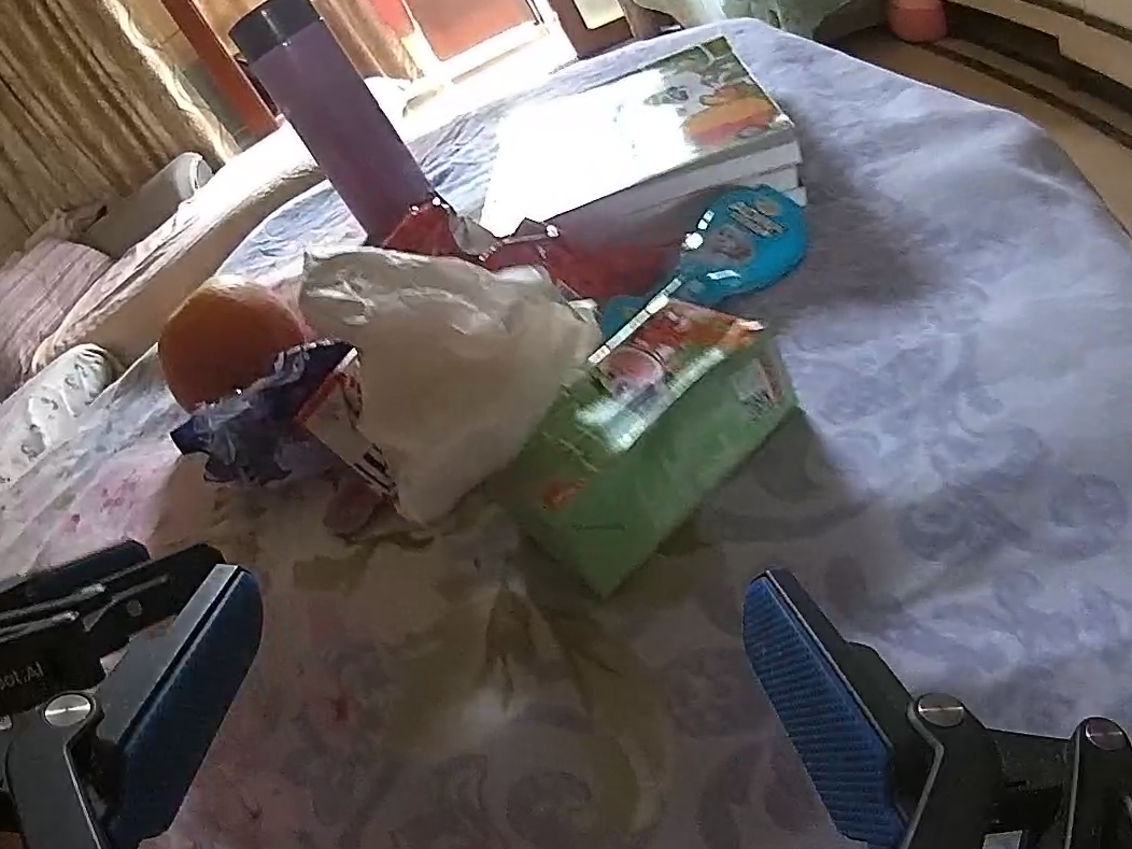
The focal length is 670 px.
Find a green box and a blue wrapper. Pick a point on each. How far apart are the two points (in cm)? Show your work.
Green box: at (658, 450), depth ≈ 16.1 cm
Blue wrapper: at (270, 423), depth ≈ 24.9 cm
Gap across the image ≈ 12.7 cm
Depth gap = 24.9 − 16.1 = 8.8 cm
Distance = √(gap across the image² + depth gap²) = √(12.7² + 8.8²) = 15.5 cm
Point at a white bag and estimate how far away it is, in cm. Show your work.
Pixel: (453, 342)
Opposite edges: (363, 393), (560, 295)
Size in pixels = √((560 − 363)² + (393 − 295)²) = 220 px
True size ≈ 5.6 cm
Depth = focal length × true size ÷ size in pixels = 670 × 5.6 ÷ 220 = 17.1 cm
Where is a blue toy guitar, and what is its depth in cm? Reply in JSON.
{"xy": [744, 240], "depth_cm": 23.3}
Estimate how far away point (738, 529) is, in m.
0.160
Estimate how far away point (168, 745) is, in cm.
7.2
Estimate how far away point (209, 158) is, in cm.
199.9
